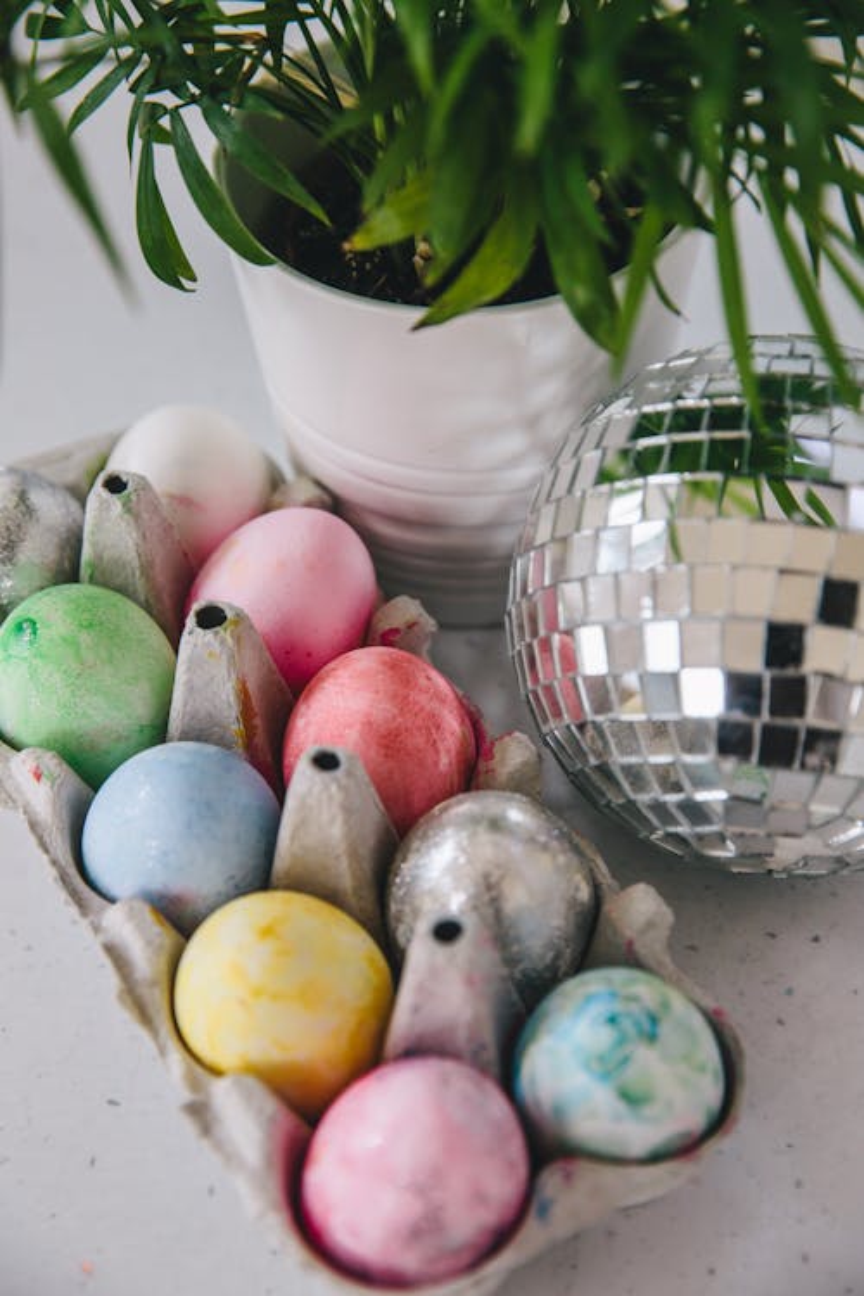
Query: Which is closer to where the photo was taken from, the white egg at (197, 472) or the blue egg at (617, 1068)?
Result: blue egg
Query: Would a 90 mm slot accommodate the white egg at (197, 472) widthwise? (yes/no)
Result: yes
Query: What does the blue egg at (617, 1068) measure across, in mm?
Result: 43
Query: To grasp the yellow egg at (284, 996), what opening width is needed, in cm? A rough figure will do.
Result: 4
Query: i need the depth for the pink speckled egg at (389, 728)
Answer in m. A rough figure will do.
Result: 0.49
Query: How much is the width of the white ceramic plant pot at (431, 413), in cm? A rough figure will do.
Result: 11
